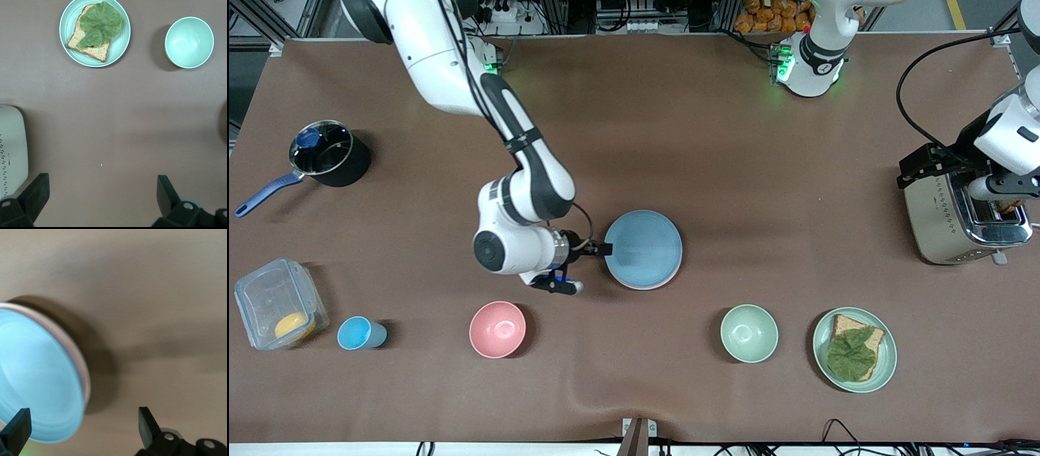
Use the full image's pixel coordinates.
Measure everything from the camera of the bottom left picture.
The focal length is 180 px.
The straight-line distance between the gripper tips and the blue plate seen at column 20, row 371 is 15.1cm.
